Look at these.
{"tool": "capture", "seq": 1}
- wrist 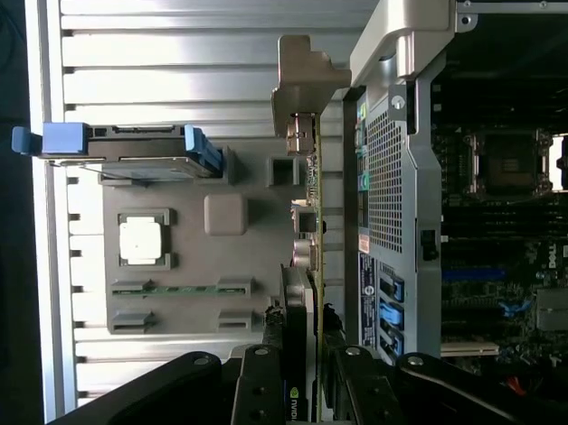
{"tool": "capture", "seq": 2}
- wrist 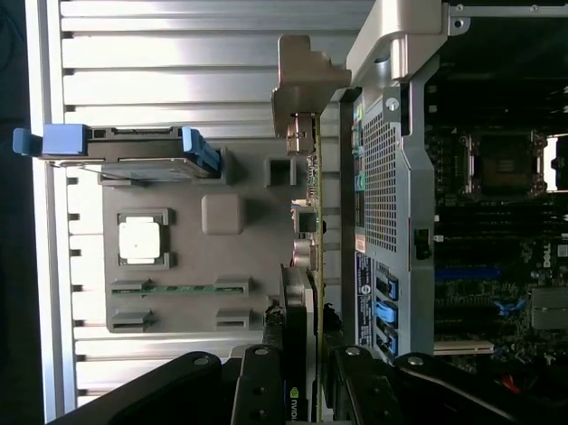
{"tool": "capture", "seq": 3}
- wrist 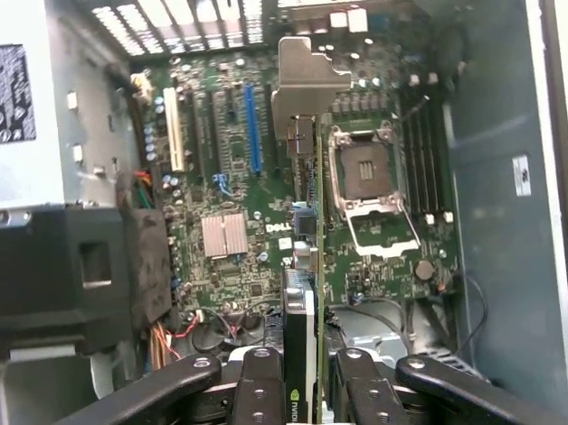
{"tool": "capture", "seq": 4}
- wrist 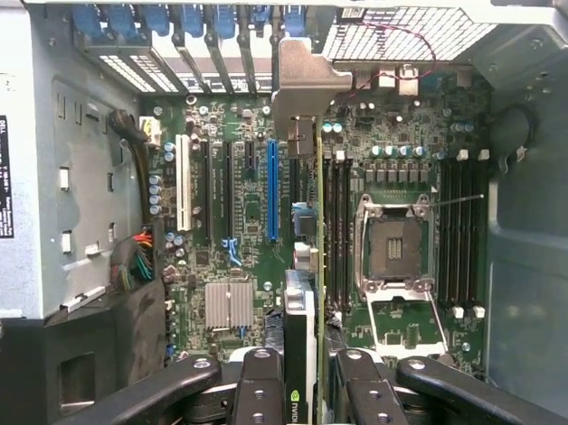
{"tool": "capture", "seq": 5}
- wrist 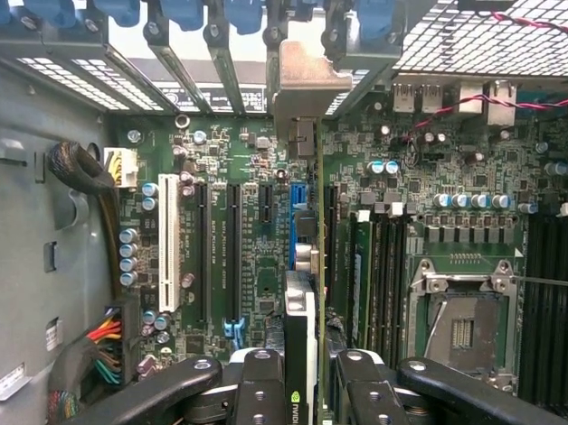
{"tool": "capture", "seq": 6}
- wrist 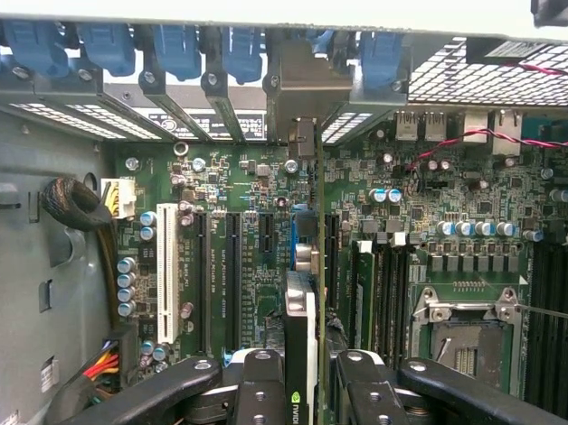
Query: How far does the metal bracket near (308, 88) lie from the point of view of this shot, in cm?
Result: 11.8
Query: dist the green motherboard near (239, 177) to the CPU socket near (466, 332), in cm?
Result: 18.3
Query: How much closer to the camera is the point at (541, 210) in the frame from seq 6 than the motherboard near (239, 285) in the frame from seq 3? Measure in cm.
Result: 14.3
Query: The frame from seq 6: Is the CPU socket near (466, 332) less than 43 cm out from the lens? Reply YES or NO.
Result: YES
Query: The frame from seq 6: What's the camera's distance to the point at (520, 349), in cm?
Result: 24.0
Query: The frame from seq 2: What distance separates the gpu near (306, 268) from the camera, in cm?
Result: 15.4
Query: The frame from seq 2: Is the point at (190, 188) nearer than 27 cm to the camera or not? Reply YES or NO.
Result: NO
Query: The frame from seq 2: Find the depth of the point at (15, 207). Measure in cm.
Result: 135.8
